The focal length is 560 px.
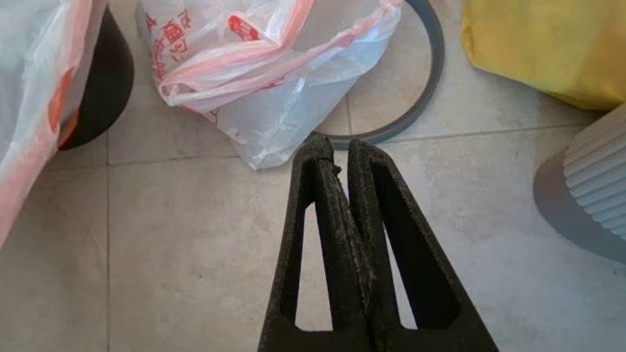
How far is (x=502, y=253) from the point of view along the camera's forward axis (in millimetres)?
659

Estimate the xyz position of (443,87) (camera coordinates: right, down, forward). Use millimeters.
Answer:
(161, -110, 699)

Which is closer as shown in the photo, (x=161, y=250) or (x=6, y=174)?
(x=6, y=174)

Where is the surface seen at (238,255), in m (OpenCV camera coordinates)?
(-0.089, 0.093, 0.653)

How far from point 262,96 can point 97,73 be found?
17.0 centimetres

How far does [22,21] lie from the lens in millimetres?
433

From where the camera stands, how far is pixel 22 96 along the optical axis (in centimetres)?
43.0

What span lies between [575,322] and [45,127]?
593mm

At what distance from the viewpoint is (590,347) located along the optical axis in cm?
64.4

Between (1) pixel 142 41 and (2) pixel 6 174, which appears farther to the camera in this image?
(1) pixel 142 41

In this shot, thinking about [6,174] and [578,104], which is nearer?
[6,174]

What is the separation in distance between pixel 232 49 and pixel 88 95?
6.46 inches

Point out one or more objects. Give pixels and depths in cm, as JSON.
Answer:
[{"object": "full trash bag", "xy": [265, 38], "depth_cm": 54.9}]

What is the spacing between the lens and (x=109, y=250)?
25.78 inches

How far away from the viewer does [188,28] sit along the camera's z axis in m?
0.57

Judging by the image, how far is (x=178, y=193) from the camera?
670 millimetres

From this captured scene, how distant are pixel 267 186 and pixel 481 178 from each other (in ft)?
0.84

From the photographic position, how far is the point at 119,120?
69.1cm
